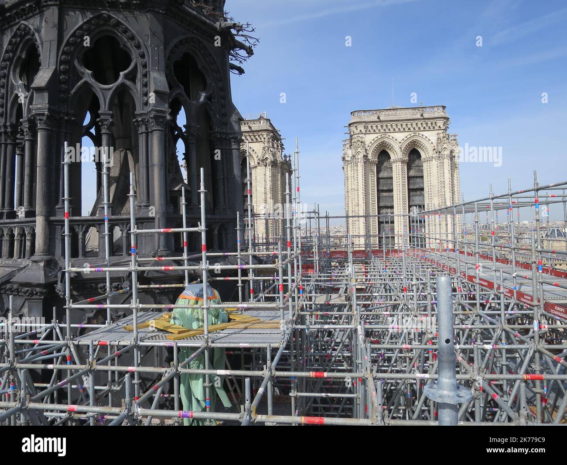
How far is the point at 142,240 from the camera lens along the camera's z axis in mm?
11648

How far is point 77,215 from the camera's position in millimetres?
12352

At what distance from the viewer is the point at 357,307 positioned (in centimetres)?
998

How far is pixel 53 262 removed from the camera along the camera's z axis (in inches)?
434

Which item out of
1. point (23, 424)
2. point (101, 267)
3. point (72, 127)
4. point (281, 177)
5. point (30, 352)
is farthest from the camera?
point (281, 177)

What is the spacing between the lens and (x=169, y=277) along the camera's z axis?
36.5ft

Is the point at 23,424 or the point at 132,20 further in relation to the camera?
the point at 132,20

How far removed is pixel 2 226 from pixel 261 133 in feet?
96.7

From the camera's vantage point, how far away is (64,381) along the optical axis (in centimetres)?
522

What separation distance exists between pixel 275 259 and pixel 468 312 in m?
10.2

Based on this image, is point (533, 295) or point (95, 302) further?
point (95, 302)

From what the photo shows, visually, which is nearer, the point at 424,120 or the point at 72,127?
the point at 72,127

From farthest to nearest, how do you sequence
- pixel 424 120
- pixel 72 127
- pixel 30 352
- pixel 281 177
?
pixel 281 177 > pixel 424 120 > pixel 72 127 > pixel 30 352

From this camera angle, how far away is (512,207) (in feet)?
35.9

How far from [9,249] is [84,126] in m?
4.28

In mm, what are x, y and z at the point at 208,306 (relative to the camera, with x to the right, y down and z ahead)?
(-1259, 1248, 7047)

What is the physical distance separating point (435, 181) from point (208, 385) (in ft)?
112

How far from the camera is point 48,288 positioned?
1045cm

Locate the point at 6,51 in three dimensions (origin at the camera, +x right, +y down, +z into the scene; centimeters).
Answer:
(-831, -542, 1257)

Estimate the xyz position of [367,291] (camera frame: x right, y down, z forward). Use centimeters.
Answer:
(377, 264, 1878)

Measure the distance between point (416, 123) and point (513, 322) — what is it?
27.4 meters

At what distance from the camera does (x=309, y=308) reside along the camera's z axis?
517 inches

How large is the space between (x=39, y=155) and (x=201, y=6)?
726 cm
